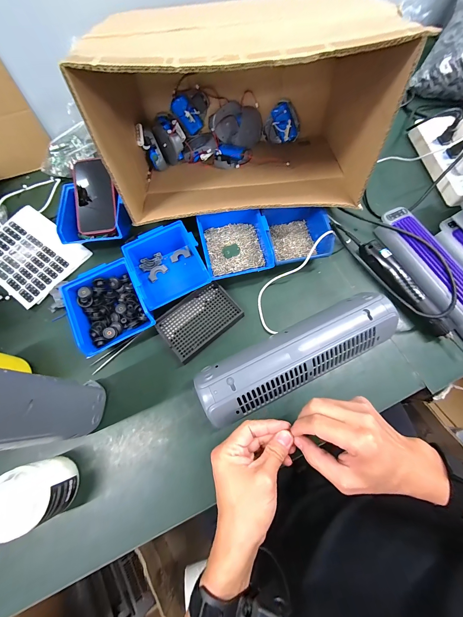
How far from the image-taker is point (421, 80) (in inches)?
24.67

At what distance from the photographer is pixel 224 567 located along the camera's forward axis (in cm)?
24.2

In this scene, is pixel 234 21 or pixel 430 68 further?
pixel 430 68

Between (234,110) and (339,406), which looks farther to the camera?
(234,110)

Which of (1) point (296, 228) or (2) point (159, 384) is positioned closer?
(2) point (159, 384)

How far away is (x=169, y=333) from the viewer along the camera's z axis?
43.1 cm

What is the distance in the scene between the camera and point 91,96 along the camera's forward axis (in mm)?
327

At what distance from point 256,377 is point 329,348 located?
110mm

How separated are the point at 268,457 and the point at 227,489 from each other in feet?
0.181

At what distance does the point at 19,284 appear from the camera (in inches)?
19.64

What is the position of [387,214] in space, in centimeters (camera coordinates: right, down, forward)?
(30.7, -18.5, 49.1)

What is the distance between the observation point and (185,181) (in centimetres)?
53.4

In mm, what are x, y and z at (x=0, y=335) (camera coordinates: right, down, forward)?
(-437, 50, 471)

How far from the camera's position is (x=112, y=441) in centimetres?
38.8

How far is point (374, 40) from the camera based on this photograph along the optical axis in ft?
0.884

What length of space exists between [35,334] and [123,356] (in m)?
0.186

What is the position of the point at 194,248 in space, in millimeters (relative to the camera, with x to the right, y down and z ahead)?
(-64, -103, 427)

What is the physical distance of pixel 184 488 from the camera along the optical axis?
1.206 ft

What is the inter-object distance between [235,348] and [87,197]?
978 millimetres

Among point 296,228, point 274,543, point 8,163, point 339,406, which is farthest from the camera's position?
point 8,163

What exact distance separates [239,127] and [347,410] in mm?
581

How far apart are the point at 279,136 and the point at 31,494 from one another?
2.486 feet

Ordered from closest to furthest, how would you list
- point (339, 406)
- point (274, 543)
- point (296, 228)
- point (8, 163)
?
1. point (339, 406)
2. point (274, 543)
3. point (296, 228)
4. point (8, 163)
